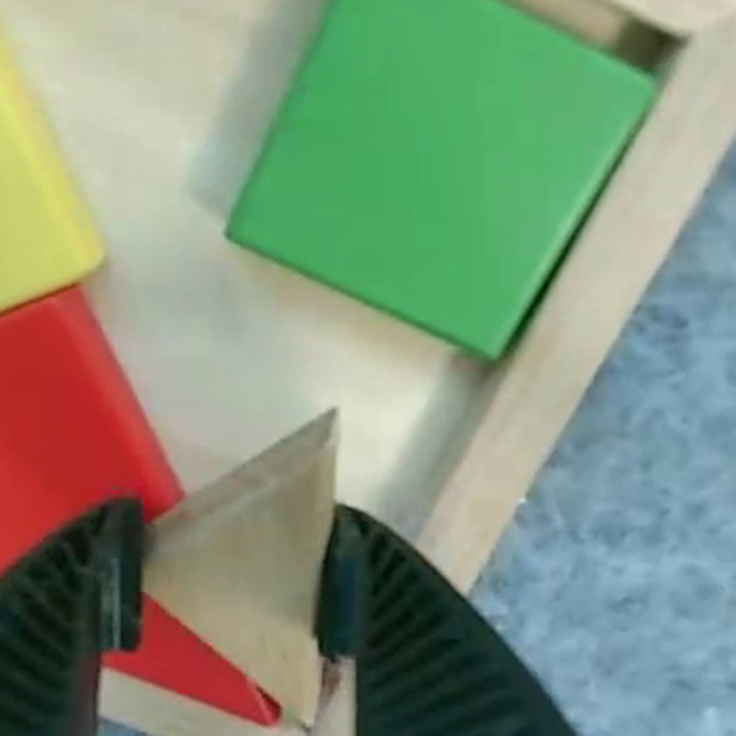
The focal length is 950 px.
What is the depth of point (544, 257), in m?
0.106
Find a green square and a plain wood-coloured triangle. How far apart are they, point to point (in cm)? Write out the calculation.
Green square: at (450, 132), depth: about 10.3 cm
Plain wood-coloured triangle: at (234, 565), depth: about 11.5 cm
Offset in the image plane: about 5.5 cm
Depth offset = 11.5 - 10.3 = 1.2 cm
Distance = sqrt(offset in the image plane^2 + depth offset^2) = sqrt(5.5^2 + 1.2^2) = 5.6 cm
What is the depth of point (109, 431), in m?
0.120
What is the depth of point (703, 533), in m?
0.128
